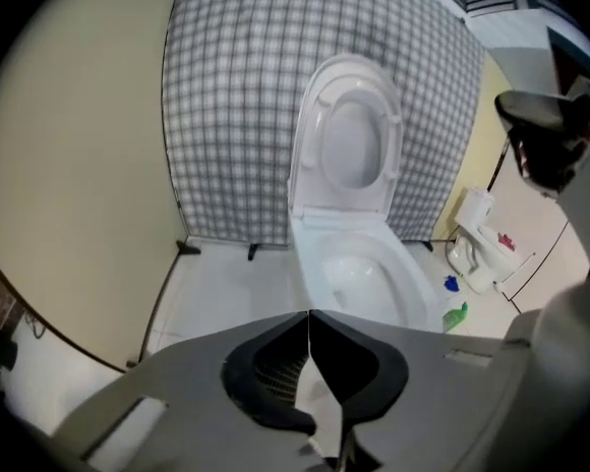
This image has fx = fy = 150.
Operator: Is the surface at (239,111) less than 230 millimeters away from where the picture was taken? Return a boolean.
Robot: false
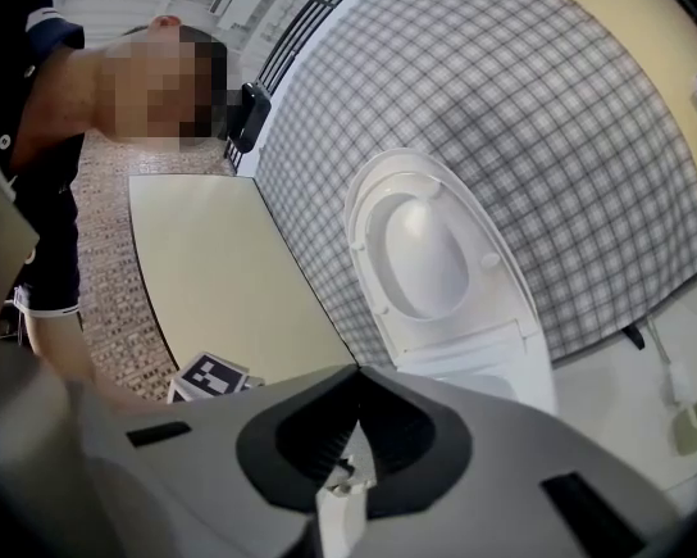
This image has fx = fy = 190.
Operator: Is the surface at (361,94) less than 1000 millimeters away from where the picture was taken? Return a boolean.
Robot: true
